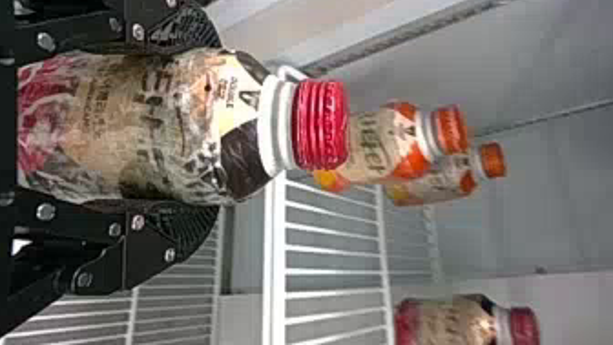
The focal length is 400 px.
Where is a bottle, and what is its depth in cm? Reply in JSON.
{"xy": [179, 128], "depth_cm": 14.4}
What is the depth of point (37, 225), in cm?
9.3
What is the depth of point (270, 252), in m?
0.290
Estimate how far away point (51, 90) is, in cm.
16.0
